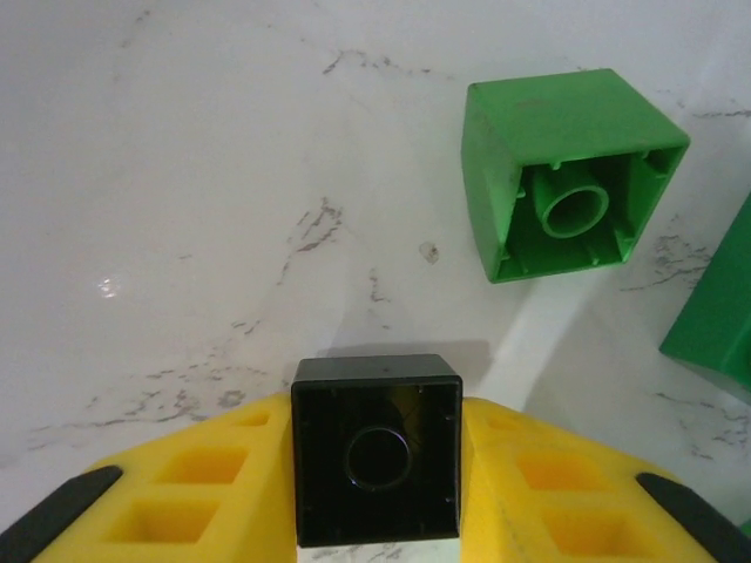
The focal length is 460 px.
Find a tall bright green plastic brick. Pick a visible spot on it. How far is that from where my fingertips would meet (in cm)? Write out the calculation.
Where the fingertips would meet: pixel (378, 422), depth: about 9.5 cm
Tall bright green plastic brick: pixel (569, 157), depth: about 7.6 cm
Ahead = object depth - fingertip depth = 7.6 - 9.5 = -1.9 cm
Right of the fingertips: about 3.2 cm
Down from the fingertips: about -5.0 cm
Total distance = sqrt(ahead^2 + right^2 + down^2) = sqrt((-1.9)^2 + 3.2^2 + (-5.0)^2) = 6.2 cm
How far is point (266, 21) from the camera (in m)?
0.101
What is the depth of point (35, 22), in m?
0.097
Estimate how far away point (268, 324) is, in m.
0.106
